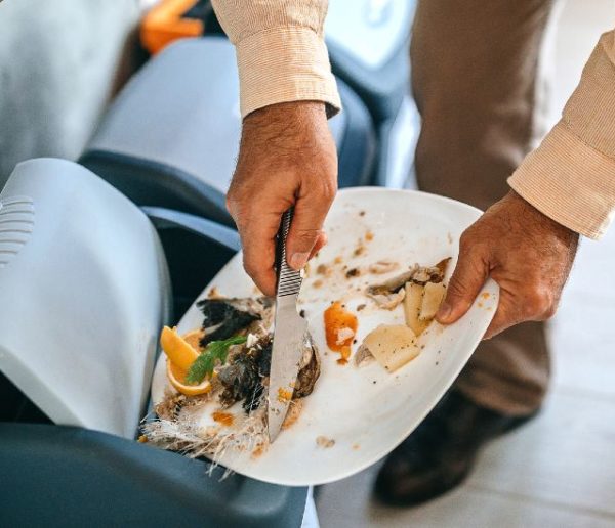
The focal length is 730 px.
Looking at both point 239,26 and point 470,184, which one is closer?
point 239,26

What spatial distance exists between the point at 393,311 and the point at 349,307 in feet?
0.17

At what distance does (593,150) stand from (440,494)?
58cm

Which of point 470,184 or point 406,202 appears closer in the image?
point 406,202

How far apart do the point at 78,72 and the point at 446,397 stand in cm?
73

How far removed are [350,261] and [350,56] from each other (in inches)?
19.8

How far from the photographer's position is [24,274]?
2.10 ft

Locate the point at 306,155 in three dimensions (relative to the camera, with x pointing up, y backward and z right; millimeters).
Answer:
(98, -657, 0)

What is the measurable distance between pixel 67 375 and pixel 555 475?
0.73 m

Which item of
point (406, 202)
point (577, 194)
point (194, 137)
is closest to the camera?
point (577, 194)

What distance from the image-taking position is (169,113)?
40.1 inches

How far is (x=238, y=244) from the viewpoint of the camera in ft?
2.95

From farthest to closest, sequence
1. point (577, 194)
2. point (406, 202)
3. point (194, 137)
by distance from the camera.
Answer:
point (194, 137)
point (406, 202)
point (577, 194)

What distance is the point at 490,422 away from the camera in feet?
3.63

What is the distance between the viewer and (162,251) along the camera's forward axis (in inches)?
34.5

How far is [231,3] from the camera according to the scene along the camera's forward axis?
0.71 metres

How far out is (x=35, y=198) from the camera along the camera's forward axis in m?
0.71

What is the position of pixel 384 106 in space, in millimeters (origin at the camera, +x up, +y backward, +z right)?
(263, -1225, 129)

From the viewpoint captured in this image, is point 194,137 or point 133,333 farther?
point 194,137

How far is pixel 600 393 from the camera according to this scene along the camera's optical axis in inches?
45.5

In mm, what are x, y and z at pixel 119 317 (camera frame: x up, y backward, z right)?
(-54, -736, -189)

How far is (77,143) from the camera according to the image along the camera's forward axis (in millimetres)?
1075

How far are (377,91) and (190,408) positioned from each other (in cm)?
69
